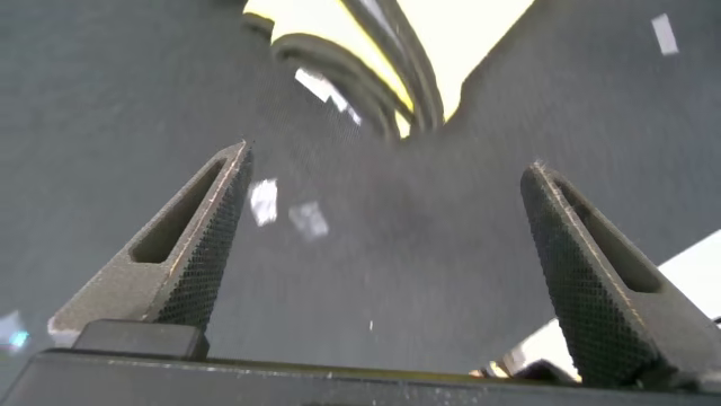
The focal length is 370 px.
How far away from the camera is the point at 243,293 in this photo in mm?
270

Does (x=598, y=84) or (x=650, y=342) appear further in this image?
(x=598, y=84)

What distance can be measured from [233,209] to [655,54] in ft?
1.119

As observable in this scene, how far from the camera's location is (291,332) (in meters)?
0.276

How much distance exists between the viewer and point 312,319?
0.276 m

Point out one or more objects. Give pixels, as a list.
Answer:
- yellow towel (473,46)

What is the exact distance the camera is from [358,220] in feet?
0.892

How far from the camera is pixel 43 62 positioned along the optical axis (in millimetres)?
243

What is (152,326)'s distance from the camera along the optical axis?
0.061 m

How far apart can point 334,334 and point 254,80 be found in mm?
195

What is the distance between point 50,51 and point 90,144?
6.6 cm

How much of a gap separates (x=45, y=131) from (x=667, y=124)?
0.462 m

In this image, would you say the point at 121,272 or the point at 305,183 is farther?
the point at 305,183

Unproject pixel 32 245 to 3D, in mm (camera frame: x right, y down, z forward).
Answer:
(-227, 31, 254)

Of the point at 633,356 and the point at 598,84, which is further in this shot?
the point at 598,84

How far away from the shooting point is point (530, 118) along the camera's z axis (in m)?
0.276

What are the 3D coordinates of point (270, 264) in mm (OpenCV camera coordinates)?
(-61, 47, 270)

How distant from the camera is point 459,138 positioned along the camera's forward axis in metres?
0.272
